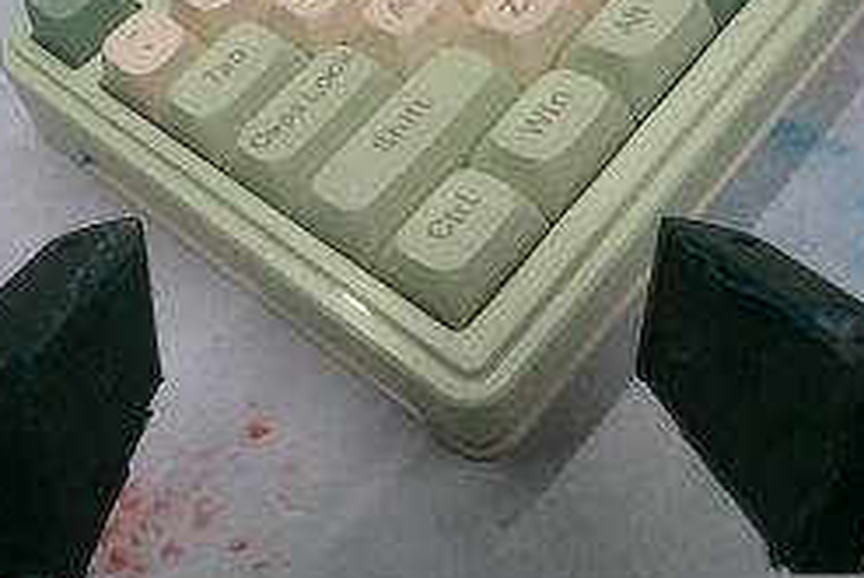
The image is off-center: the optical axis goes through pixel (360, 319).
With axes x right, y down, z forward, give the vector in millimetres that goes from the camera to the Ctrl key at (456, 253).
14, -10, 112

